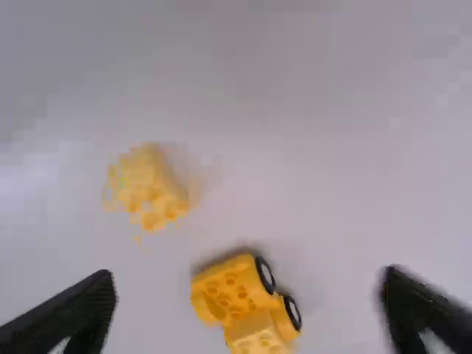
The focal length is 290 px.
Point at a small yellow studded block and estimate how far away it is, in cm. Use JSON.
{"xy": [143, 187], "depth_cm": 17.8}
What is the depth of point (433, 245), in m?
0.229
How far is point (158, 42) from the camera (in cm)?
15.7
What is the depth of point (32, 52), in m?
0.157
